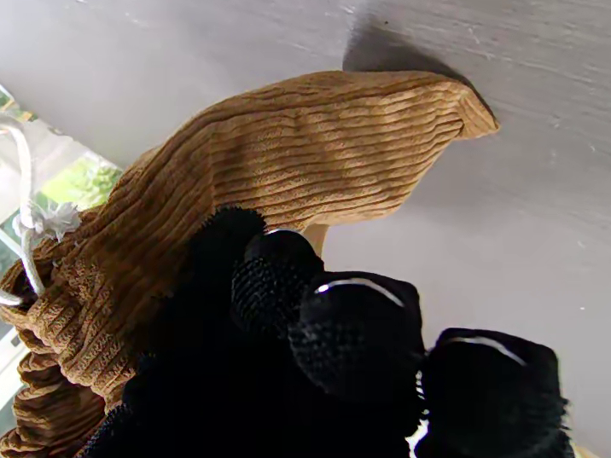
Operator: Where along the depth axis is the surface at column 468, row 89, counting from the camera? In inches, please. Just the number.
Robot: 7.7
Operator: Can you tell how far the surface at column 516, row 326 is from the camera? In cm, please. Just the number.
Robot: 36.5
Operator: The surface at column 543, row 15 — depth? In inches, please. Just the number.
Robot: 6.4
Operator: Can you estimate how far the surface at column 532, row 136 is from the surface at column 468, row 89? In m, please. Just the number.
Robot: 0.034
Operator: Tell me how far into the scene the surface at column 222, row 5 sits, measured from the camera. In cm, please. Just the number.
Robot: 24.9
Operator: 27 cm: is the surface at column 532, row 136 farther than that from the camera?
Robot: no
